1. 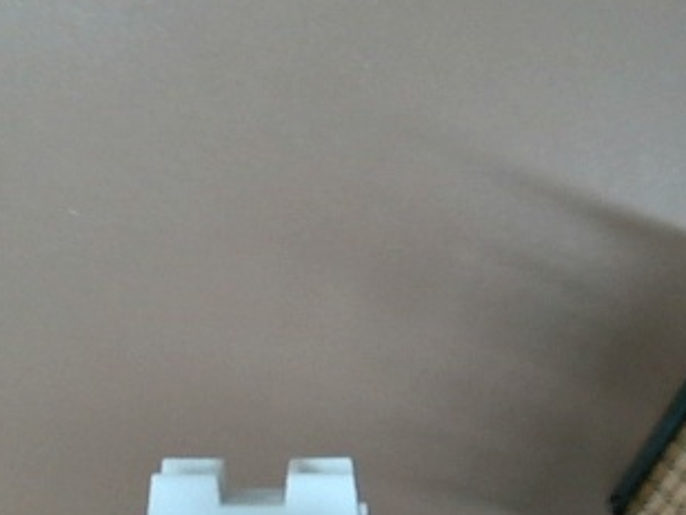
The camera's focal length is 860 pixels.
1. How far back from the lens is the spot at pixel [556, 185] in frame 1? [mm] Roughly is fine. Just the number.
437
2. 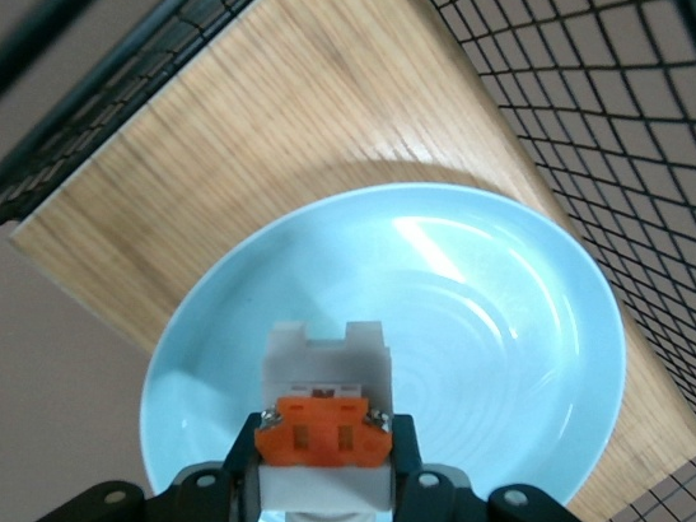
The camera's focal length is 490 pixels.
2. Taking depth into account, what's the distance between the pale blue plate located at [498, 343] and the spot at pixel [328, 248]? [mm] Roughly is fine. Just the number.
85
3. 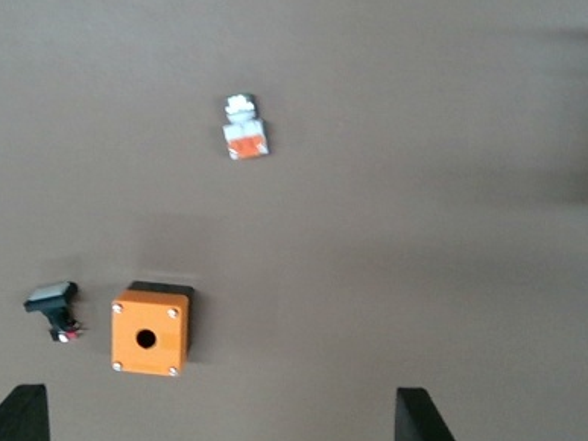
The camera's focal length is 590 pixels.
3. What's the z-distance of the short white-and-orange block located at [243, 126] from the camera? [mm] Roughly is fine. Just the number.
583
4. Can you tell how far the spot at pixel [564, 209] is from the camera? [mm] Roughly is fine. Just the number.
618
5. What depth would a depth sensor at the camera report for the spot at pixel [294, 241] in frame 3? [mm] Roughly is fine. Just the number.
635
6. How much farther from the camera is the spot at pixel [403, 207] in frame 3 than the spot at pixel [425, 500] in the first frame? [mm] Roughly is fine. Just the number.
159
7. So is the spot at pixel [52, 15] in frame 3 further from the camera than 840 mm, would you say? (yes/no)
No.
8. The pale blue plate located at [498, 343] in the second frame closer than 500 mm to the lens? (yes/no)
Yes.
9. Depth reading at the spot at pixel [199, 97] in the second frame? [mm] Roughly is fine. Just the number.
166
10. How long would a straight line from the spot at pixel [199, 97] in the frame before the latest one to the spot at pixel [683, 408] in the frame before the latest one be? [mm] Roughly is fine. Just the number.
271
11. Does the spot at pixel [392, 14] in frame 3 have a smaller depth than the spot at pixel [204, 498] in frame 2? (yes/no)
No.
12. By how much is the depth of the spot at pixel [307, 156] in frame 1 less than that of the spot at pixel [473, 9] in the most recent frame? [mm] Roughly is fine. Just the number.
154
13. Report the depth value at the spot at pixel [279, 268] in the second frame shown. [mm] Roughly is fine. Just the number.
182
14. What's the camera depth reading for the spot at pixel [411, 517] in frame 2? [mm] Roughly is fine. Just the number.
99
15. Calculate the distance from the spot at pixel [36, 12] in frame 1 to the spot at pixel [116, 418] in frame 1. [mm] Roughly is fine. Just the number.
198
